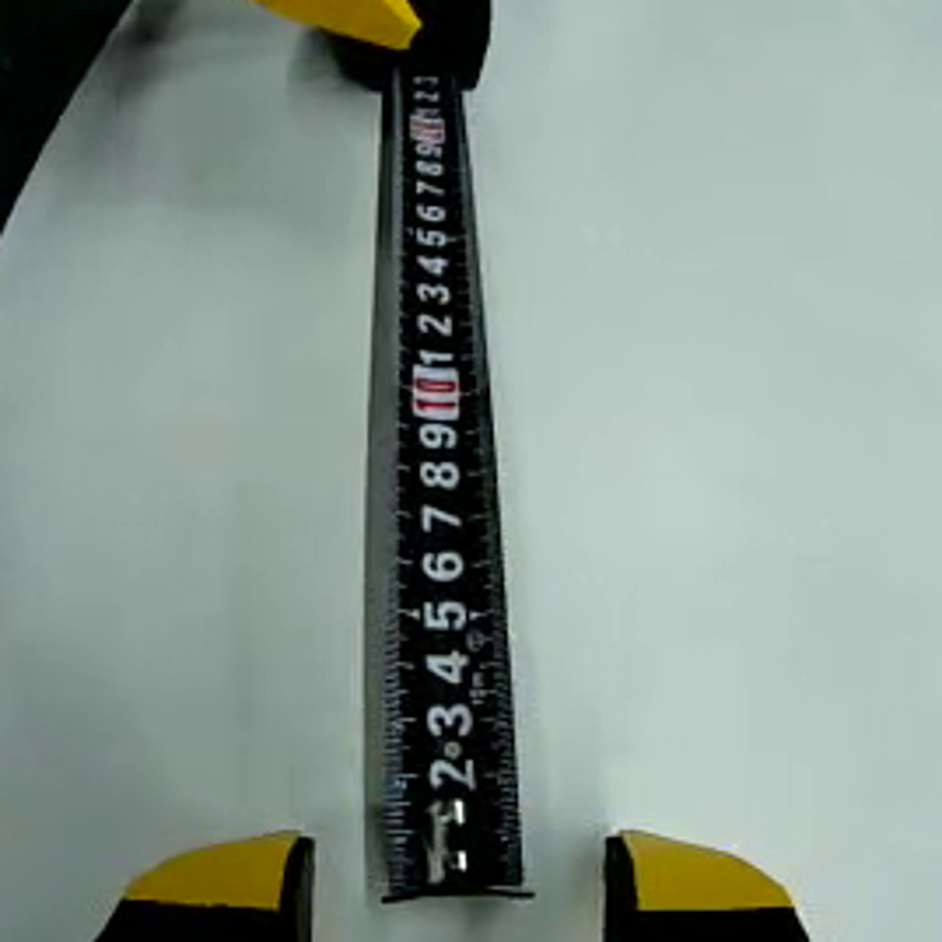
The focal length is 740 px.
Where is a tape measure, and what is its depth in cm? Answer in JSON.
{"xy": [439, 677], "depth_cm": 12.6}
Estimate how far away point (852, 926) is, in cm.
12.3
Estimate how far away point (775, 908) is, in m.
0.079
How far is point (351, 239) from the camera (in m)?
0.200
